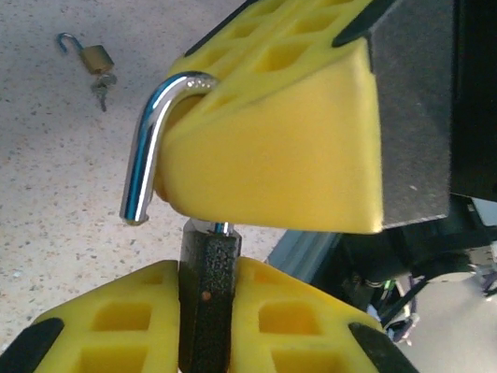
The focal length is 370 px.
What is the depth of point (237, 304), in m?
0.069
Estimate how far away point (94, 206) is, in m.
0.285
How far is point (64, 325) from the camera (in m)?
0.062
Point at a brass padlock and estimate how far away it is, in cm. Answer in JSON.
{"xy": [95, 57], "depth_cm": 34.7}
